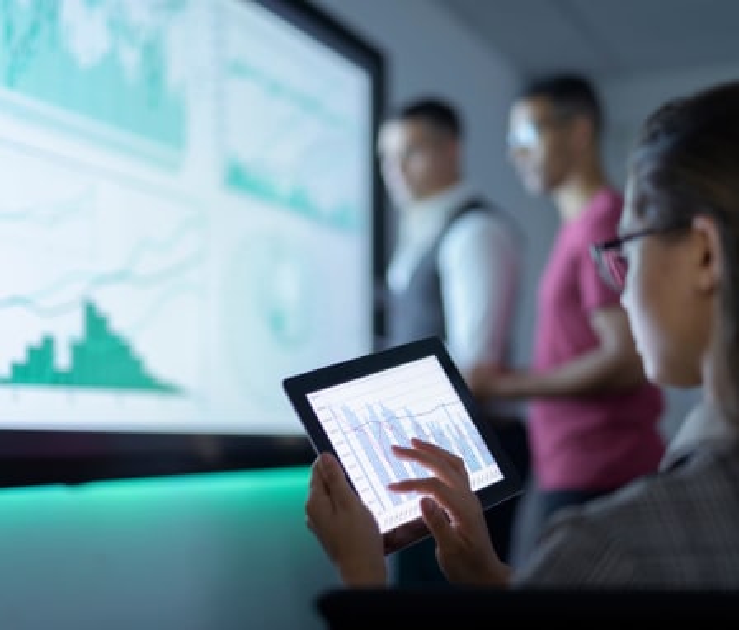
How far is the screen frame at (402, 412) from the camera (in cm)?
107.7
